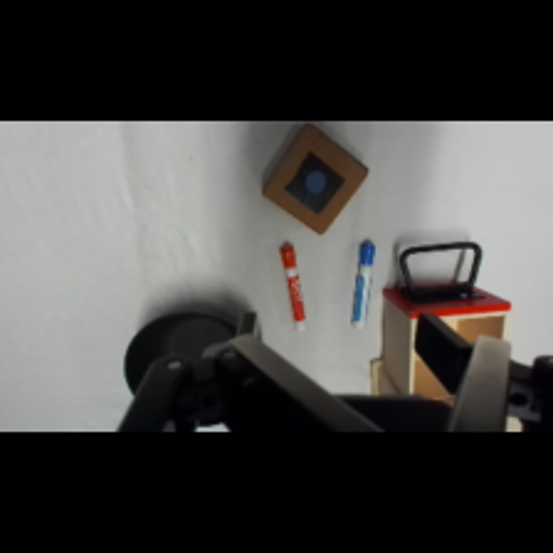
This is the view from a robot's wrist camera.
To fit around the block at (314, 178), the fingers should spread 8.9 centimeters.
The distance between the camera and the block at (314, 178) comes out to 34.1 centimeters.
